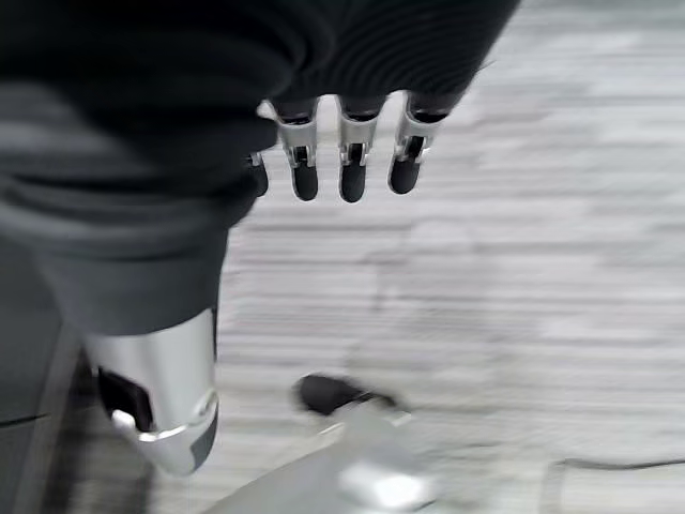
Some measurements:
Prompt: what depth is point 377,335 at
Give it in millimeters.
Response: 588

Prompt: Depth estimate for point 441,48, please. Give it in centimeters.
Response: 8.0

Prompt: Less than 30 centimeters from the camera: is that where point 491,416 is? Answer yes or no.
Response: no

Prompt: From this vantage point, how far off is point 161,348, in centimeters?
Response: 7.3

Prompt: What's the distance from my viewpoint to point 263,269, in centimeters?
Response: 63.9

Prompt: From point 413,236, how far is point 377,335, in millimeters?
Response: 197

